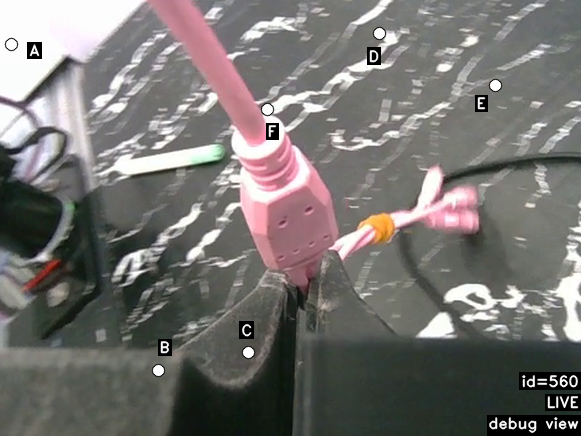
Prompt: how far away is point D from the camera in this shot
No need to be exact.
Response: 37 cm

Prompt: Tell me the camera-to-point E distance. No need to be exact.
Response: 29 cm

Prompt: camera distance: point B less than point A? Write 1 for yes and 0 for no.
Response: 1

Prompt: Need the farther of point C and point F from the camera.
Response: point F

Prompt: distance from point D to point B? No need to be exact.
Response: 37 cm

